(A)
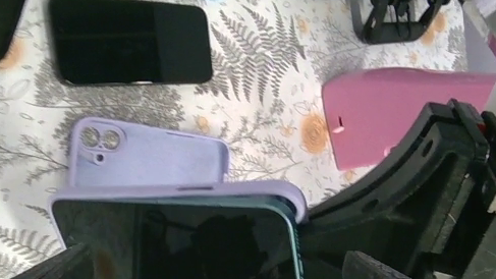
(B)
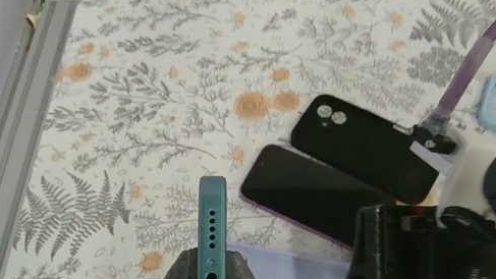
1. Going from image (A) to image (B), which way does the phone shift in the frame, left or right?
right
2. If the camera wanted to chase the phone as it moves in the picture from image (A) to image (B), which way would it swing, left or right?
right
